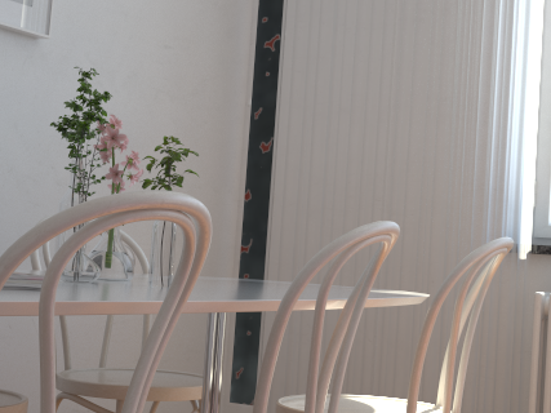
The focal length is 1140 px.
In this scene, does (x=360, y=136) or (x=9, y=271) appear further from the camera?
(x=360, y=136)

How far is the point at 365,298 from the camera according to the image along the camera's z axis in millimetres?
2108

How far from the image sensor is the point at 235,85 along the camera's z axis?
174 inches

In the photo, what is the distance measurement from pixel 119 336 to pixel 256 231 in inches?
31.2

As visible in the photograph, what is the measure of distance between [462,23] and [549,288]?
96cm

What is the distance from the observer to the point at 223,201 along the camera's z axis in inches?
173

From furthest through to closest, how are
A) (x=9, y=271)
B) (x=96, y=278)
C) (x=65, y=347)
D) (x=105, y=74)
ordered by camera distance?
1. (x=105, y=74)
2. (x=65, y=347)
3. (x=96, y=278)
4. (x=9, y=271)

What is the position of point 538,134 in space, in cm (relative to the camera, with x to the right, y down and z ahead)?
(96, -26, 410)

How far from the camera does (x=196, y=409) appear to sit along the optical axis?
9.71 ft

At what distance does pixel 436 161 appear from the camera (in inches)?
156

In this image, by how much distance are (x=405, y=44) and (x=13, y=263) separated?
2.94m

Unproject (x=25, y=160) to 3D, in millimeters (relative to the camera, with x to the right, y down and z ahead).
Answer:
(-738, -137, 3456)

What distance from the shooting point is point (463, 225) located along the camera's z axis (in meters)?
3.90

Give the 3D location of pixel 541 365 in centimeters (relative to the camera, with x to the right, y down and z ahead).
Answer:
(85, 51, 364)

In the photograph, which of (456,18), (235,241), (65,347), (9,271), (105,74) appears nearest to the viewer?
(9,271)

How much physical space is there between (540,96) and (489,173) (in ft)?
1.40

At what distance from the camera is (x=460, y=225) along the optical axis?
3.91m

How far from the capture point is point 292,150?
4271 mm

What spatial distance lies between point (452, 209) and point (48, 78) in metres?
1.42

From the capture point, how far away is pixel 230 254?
4438 mm

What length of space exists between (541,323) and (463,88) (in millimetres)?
875

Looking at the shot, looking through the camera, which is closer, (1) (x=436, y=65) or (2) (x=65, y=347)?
(2) (x=65, y=347)
